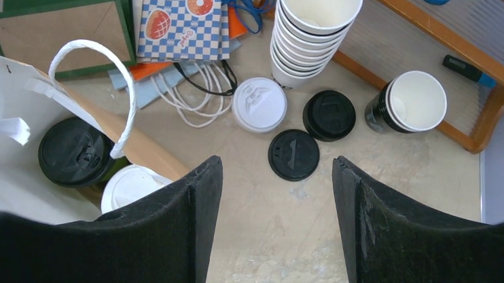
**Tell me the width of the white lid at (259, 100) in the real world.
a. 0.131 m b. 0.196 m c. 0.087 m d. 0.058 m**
c

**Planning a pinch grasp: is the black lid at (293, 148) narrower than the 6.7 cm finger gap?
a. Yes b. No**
b

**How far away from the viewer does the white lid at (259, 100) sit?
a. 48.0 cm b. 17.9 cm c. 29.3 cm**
a

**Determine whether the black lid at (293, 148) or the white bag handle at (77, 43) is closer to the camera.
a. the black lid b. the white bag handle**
b

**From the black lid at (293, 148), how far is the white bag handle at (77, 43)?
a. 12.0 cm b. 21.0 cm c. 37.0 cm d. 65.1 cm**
c

